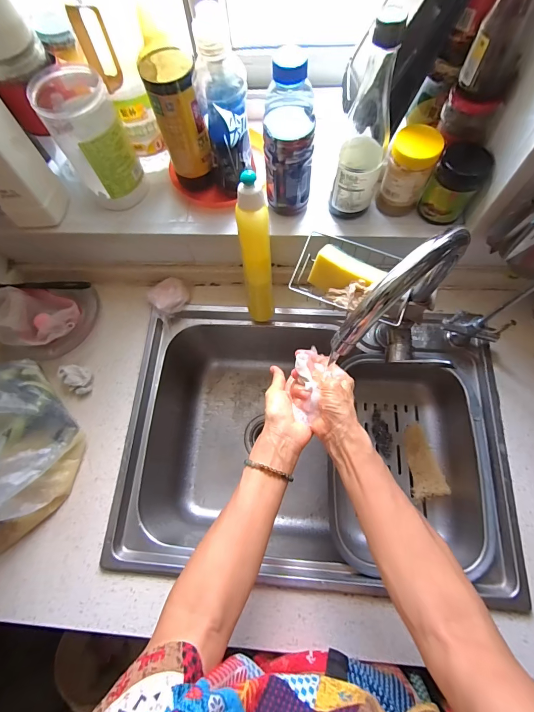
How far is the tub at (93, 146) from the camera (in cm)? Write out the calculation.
Edge pixels: (49, 66), (138, 203)
Real size ≈ 25.6 cm
Size in pixels = √((138 - 49)² + (203 - 66)²) = 163 px
Focal length ≈ 330 px
Depth = focal length × real size / size in pixels = 330 × 25.6 / 163 = 51.8 cm
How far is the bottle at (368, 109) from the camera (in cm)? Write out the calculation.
Edge pixels: (386, 2), (353, 217)
Real size ≈ 28.7 cm
Size in pixels = √((386 - 353)² + (217 - 2)²) = 218 px
Depth = focal length × real size / size in pixels = 330 × 28.7 / 218 = 43.4 cm
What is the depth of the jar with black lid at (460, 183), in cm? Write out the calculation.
Edge pixels: (478, 143), (435, 225)
Real size ≈ 13.7 cm
Size in pixels = √((478 - 435)² + (225 - 143)²) = 93 px
Depth = focal length × real size / size in pixels = 330 × 13.7 / 93 = 48.6 cm
